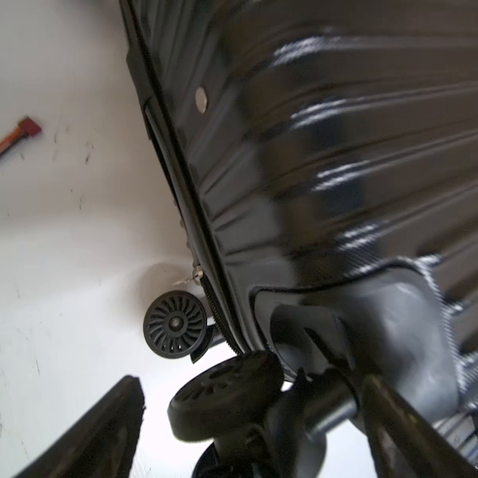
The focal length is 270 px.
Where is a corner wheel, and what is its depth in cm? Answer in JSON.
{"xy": [228, 393], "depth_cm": 9.9}
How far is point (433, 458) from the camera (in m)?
0.060
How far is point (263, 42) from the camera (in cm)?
8.9
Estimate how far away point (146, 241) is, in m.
0.260
